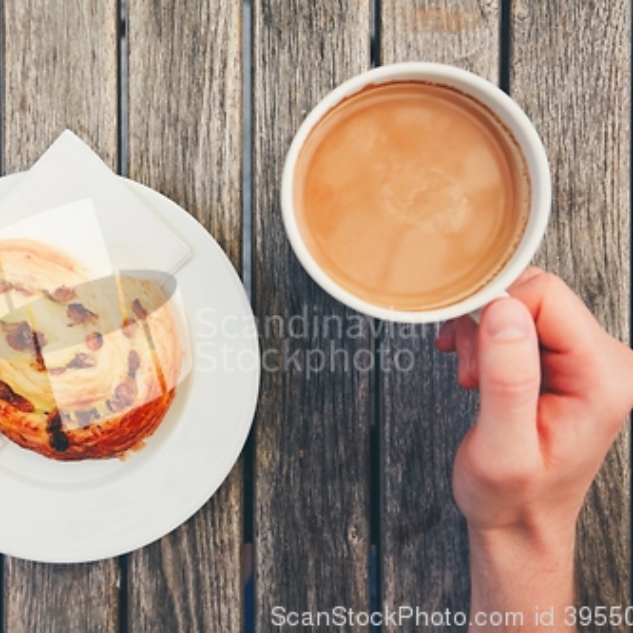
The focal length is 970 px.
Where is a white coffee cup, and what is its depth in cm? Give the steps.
Position in the image: (510, 124)
Endpoints: (291, 244), (538, 139)
Span in the image = √((538 − 291)² + (244 − 139)²) = 268 px
Actual span ≈ 9.9 cm
Depth = focal length × actual span ÷ span in the image = 970 × 9.9 ÷ 268 = 35.8 cm
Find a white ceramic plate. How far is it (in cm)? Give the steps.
Position in the image: (143, 478)
Endpoints: (10, 554), (242, 287)
Span in the image = √((242 − 10)² + (554 − 287)²) = 354 px
Actual span ≈ 16.1 cm
Depth = focal length × actual span ÷ span in the image = 970 × 16.1 ÷ 354 = 44.1 cm
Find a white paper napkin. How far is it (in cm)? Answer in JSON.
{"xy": [40, 215], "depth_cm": 43.1}
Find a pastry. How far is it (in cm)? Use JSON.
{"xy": [59, 352], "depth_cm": 41.5}
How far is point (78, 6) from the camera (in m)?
0.466
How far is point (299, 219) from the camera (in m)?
0.371
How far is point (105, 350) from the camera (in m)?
0.417
